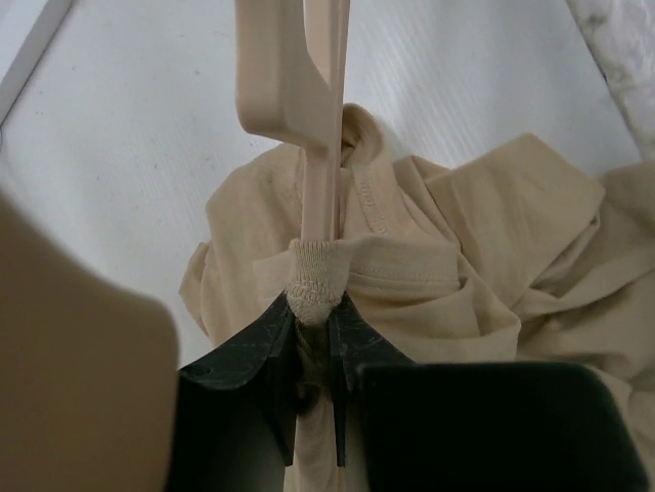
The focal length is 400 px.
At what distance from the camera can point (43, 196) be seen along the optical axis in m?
0.376

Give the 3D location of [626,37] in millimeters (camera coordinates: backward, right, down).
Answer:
(-225, 168, -121)

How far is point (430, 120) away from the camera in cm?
26.2

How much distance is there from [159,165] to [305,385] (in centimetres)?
27.4

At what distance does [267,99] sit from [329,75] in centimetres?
4.7

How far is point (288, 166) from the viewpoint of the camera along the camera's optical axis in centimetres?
25.8

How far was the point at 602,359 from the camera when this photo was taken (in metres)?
0.218

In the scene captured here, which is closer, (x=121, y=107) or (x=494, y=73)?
(x=494, y=73)

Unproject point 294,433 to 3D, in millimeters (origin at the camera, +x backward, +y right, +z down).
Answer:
(-117, -11, 53)

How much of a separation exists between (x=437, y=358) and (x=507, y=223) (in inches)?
3.35

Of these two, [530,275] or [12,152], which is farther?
[12,152]

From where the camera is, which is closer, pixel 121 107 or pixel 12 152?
pixel 121 107

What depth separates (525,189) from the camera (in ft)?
0.717

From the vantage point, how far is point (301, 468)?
5.25 inches

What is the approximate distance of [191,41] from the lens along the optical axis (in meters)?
0.314

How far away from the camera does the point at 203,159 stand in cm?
31.8

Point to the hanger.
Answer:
[312,113]

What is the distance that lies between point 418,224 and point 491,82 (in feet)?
0.364
